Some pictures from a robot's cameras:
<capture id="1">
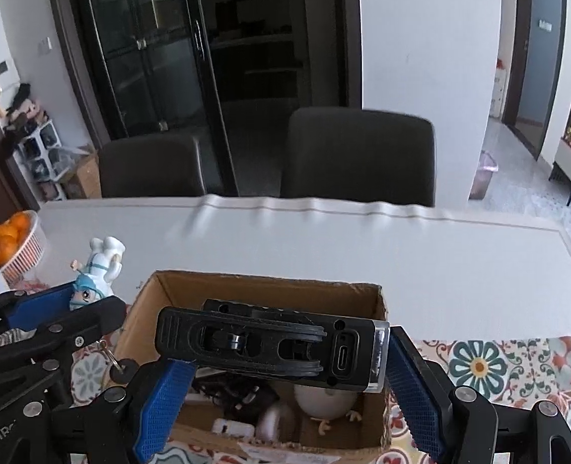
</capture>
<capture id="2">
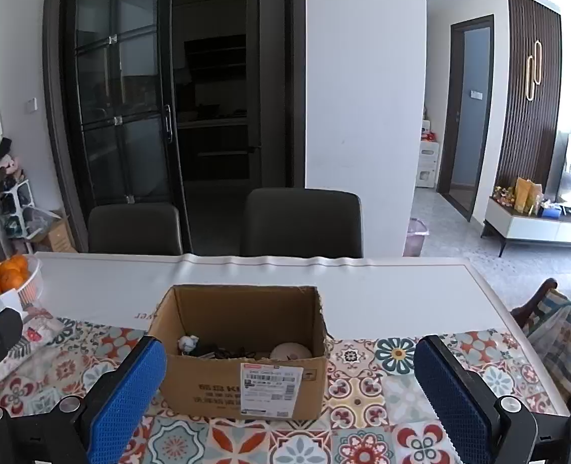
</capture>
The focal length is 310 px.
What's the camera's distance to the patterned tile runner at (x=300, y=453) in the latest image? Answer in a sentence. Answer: The patterned tile runner at (x=300, y=453) in the latest image is at a depth of 356 millimetres.
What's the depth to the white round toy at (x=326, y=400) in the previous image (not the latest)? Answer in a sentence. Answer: The photo places the white round toy at (x=326, y=400) in the previous image (not the latest) at a depth of 286 millimetres.
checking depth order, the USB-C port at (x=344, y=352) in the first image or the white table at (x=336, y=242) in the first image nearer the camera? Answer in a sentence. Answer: Between the USB-C port at (x=344, y=352) in the first image and the white table at (x=336, y=242) in the first image, the lens is nearest to the USB-C port.
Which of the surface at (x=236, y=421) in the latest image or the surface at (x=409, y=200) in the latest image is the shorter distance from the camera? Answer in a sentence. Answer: Between the surface at (x=236, y=421) in the latest image and the surface at (x=409, y=200) in the latest image, the one closer to the camera is the surface at (x=236, y=421) in the latest image.
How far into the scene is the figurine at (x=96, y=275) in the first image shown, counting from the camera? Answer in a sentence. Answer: The figurine at (x=96, y=275) in the first image shown sits 147 millimetres from the camera.
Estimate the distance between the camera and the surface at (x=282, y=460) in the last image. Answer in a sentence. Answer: The surface at (x=282, y=460) in the last image is at a depth of 346 millimetres.
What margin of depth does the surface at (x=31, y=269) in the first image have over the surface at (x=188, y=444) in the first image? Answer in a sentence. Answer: How much farther the surface at (x=31, y=269) in the first image is than the surface at (x=188, y=444) in the first image from the camera: 257 millimetres.
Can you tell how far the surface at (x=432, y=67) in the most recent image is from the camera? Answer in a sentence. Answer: The surface at (x=432, y=67) in the most recent image has a depth from the camera of 3203 millimetres.
